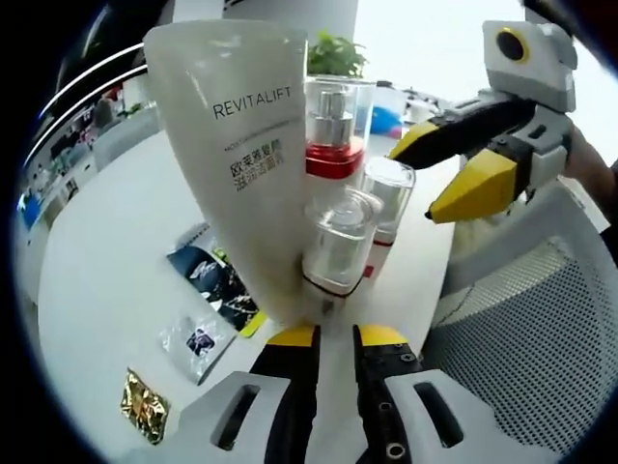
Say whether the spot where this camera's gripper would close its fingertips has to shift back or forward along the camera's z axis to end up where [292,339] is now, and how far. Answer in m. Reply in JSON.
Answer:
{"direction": "back", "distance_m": 0.032}

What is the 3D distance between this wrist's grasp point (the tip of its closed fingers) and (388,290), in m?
0.086

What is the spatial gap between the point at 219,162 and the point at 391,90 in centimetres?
59.1

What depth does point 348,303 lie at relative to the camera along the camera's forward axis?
0.177 meters

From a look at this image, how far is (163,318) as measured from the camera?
139mm

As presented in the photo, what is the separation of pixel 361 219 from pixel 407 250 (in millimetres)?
168

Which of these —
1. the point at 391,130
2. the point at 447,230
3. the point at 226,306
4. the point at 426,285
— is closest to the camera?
the point at 226,306

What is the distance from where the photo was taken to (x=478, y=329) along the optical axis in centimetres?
13.8

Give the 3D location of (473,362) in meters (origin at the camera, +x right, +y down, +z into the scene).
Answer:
(0.121, 0.105, 0.117)

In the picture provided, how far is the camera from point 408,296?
0.600 ft

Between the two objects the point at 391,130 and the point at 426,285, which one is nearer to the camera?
the point at 426,285

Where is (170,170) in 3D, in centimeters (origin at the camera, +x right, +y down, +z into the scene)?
(-35.0, -14.8, 33.0)

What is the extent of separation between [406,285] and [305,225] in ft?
0.486

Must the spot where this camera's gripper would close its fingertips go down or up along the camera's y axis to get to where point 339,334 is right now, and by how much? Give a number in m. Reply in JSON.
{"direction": "down", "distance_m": 0.029}

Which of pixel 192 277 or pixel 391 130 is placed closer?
pixel 192 277

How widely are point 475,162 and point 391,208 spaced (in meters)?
0.049

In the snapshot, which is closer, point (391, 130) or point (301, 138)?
point (301, 138)

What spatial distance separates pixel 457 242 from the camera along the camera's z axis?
0.236 metres

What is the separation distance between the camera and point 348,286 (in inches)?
3.45

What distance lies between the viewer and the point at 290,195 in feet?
0.251

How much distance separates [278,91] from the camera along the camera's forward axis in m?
0.051

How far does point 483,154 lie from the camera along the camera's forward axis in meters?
0.071

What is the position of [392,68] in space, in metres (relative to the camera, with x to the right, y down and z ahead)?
(0.615, -1.672, 1.430)

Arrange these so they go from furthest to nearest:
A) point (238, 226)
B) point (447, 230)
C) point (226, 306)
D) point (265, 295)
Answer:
point (447, 230), point (226, 306), point (265, 295), point (238, 226)

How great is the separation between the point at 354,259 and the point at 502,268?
6.97 inches

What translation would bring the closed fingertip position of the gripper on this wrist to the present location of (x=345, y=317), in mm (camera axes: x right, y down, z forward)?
(16, 18, 43)

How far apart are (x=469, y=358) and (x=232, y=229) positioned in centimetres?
19.8
